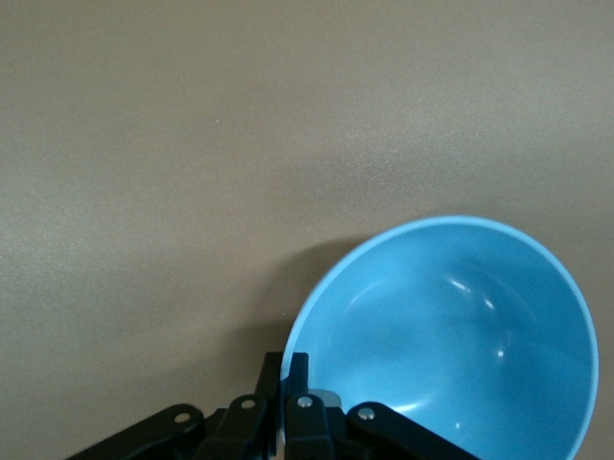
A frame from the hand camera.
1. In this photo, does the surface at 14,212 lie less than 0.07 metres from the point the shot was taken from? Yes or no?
No
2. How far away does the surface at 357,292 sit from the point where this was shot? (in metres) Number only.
0.180
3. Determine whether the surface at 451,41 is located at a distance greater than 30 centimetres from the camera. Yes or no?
No
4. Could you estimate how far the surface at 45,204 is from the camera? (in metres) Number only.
0.170
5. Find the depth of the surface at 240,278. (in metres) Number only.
0.183
